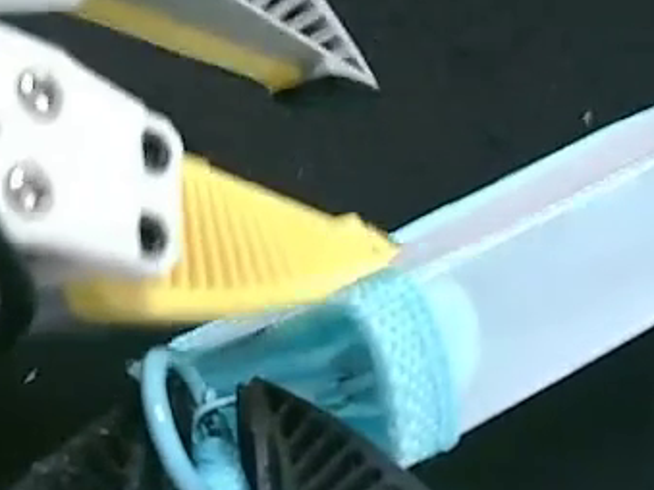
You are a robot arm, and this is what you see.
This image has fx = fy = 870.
Find the distance between the spot at pixel column 386, row 31 and the camera.
=> 28.6 centimeters
Find the distance between the spot at pixel column 635, row 388 and the camera.
=> 29.3 centimeters
Find the distance between the spot at pixel column 244, row 60 and the camera.
=> 16.6 centimeters
Find the distance between the spot at pixel column 97, row 382 and the camera.
=> 22.5 centimeters
Find the distance between the spot at pixel column 527, row 446 and the camera.
=> 27.2 centimeters
Find the distance between the spot at pixel column 180, row 431 and the camera.
=> 12.2 centimeters
